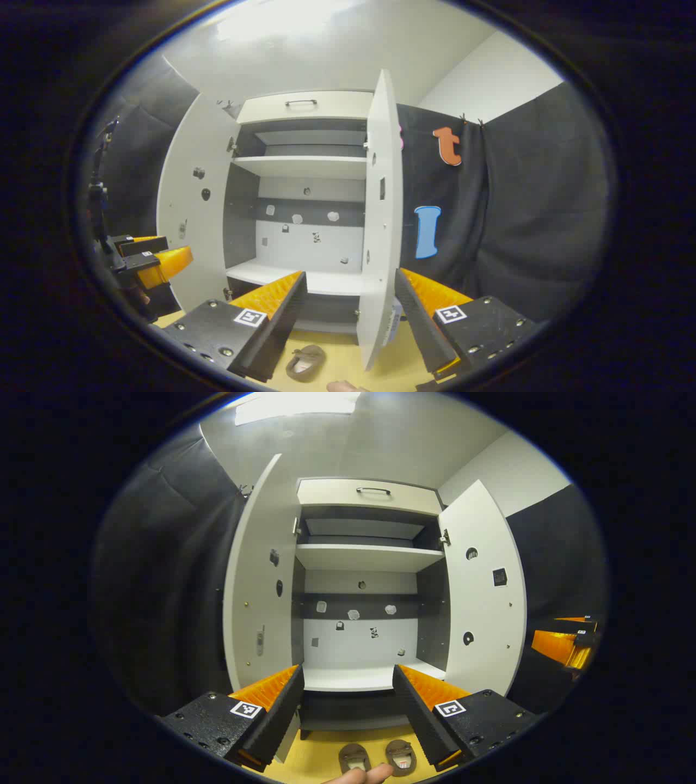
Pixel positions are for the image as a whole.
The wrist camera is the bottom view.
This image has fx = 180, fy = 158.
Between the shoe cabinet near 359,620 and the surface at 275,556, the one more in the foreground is the surface at 275,556.
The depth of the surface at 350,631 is 67 cm.
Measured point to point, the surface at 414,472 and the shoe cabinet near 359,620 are 162 cm apart.
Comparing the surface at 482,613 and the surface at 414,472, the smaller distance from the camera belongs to the surface at 482,613.
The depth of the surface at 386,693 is 63 cm.
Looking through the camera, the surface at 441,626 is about 50 cm away.
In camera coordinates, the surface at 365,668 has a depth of 59 cm.
